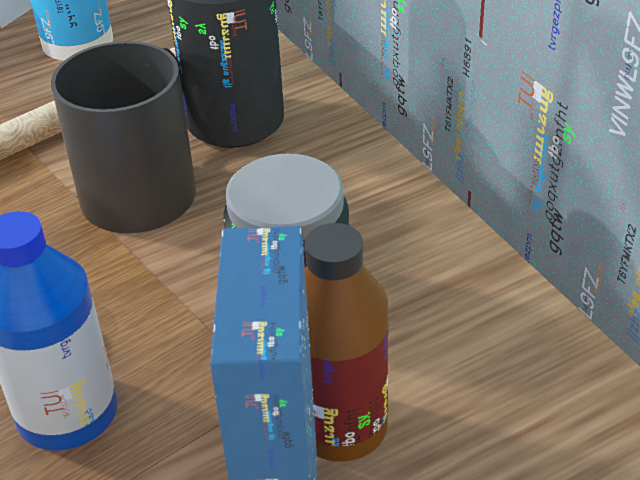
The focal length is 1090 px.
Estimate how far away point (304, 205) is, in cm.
66.9
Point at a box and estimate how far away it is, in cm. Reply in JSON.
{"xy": [263, 356], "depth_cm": 45.7}
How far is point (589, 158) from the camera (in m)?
0.821
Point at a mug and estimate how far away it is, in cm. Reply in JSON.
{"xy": [129, 143], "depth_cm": 74.5}
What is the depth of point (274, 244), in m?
0.509
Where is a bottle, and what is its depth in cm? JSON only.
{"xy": [346, 344], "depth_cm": 57.4}
